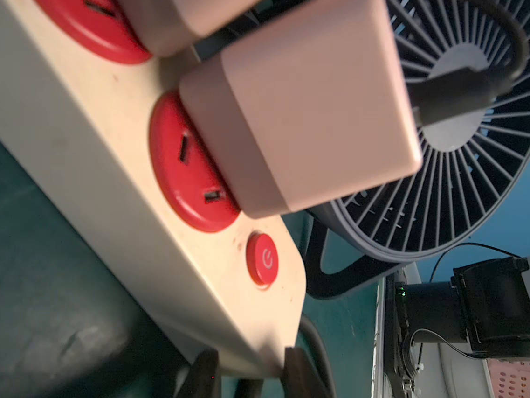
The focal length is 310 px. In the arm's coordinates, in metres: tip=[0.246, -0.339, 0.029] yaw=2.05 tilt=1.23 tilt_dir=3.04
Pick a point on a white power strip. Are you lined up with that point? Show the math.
White power strip: at (64, 103)
Spot straight below the gripper: (255, 338)
Error right in the image ≈ -0.070 m
Error up in the image ≈ 0.037 m
Image right, in the arm's axes = (cos(yaw), sin(yaw)) = (cos(2.05), sin(2.05)) = (-0.461, 0.887)
Image up, in the arm's axes = (-sin(yaw), cos(yaw)) = (-0.887, -0.461)
Move = error right × image right + error up × image up = -0.070 × (-0.461, 0.887) + 0.037 × (-0.887, -0.461) = (-0.001, -0.079) m
New position = tip + move = (0.246, -0.339) + (-0.001, -0.079) = (0.245, -0.418) m
Length of the move = √((-0.001)² + (-0.079)²) = 0.079 m
Lined up (within 0.02 m)? 0.079 ≥ 0.02, so no
